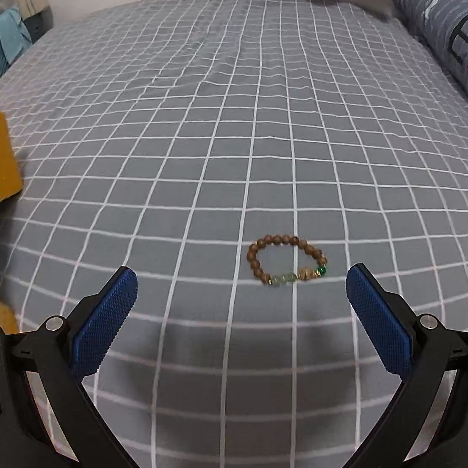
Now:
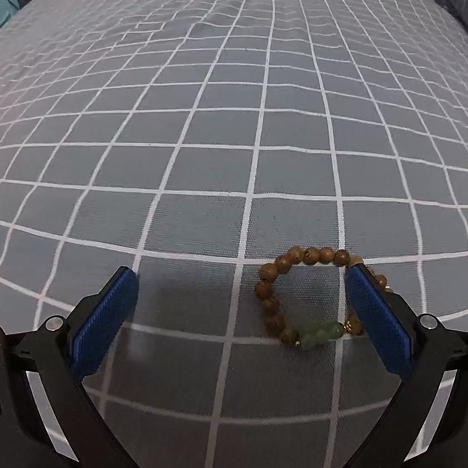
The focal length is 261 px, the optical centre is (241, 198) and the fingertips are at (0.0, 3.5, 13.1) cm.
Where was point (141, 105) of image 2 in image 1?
[171, 152]
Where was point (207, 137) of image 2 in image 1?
[217, 175]
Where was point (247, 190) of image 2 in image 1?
[242, 204]
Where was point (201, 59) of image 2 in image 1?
[208, 117]
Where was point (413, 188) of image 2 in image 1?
[345, 202]
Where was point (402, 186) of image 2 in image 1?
[338, 200]
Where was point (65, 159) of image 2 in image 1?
[124, 188]
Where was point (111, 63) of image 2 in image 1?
[139, 115]
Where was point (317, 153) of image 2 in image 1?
[286, 183]
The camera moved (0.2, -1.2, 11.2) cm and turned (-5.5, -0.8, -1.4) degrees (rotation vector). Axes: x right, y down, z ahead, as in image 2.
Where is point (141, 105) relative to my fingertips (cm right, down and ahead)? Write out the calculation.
Same point in image 1: (171, 152)
Lens distortion: too large to triangulate
Depth by eye ~ 18.8 cm
Right of the camera ~ -8.0 cm
Down from the camera ~ -7.4 cm
Offset = (right, down, depth) - fingertips = (-8.0, -7.4, 18.8) - (0.0, 3.5, 13.1) = (-8.0, -10.9, 5.7) cm
Between the fingers? no
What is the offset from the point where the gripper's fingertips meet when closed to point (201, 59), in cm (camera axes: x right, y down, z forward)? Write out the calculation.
Same point in image 1: (208, 117)
Lens distortion: too large to triangulate
Depth by eye ~ 22.9 cm
Right of the camera ~ -3.9 cm
Down from the camera ~ -13.6 cm
Offset = (right, down, depth) - fingertips = (-3.9, -13.6, 22.9) - (0.0, 3.5, 13.1) = (-3.9, -17.1, 9.8) cm
Between the fingers? no
